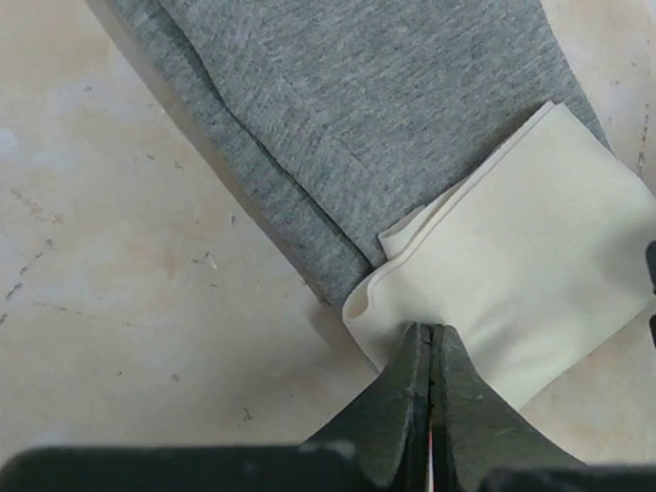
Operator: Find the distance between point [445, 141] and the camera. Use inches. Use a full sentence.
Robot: Point [445, 141] sits 6 in from the camera.
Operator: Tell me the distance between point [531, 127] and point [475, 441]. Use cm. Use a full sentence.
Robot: Measured in 3D, the distance from point [531, 127] to point [475, 441] is 9 cm.
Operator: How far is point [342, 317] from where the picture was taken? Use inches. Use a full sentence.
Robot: The z-distance from the camera to point [342, 317] is 6 in.
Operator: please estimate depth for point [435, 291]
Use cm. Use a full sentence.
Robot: Relative to the camera, point [435, 291] sits at a depth of 14 cm.
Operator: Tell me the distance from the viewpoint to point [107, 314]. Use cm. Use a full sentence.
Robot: From the lens, point [107, 314] is about 13 cm away.
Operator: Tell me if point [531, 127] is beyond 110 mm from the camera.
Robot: Yes
